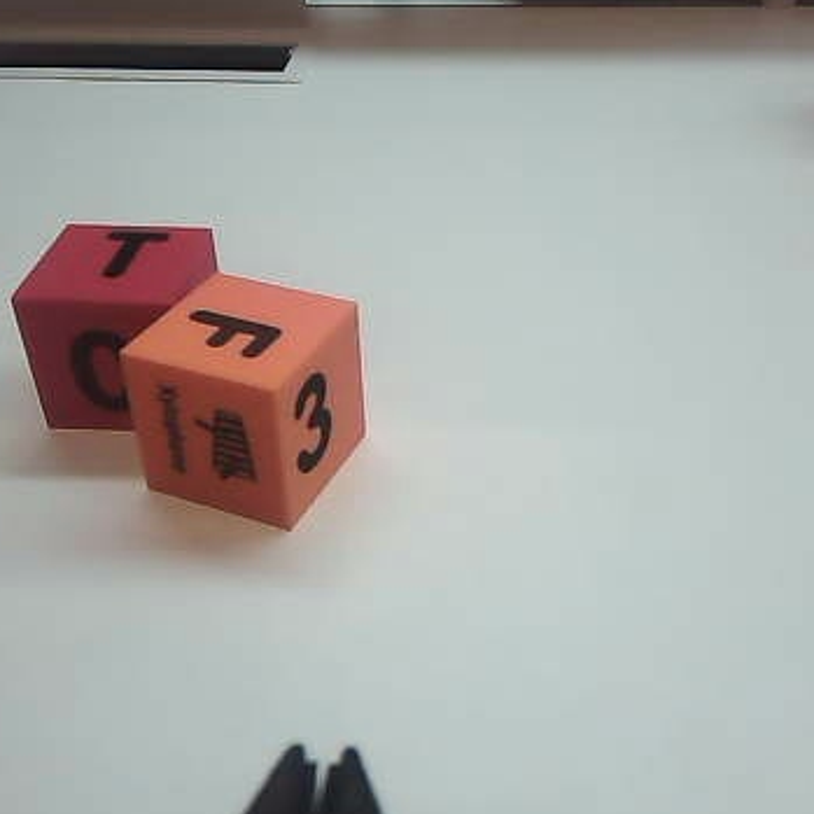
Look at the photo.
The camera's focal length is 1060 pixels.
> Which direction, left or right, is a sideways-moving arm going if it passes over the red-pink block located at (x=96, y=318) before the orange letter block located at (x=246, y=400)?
right
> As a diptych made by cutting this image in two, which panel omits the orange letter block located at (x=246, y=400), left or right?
right
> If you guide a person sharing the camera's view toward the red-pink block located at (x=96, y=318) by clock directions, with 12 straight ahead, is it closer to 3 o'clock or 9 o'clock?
9 o'clock
